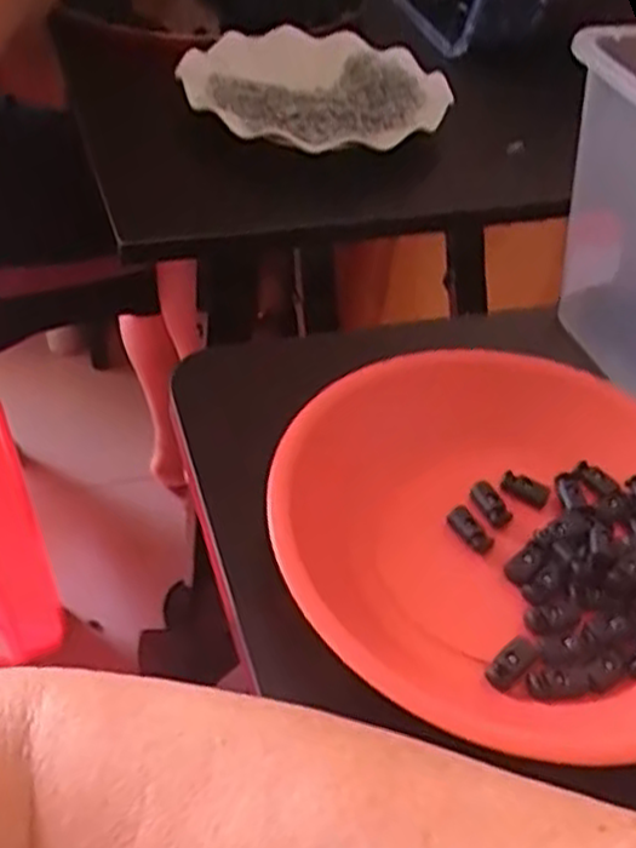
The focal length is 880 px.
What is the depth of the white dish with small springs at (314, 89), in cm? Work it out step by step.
Edges: (175, 76), (454, 101)
Actual size ≈ 19.5 cm
Apparent size = √((454 − 175)² + (101 − 76)²) = 280 px
Depth = focal length × actual size ÷ apparent size = 880 × 19.5 ÷ 280 = 61.3 cm
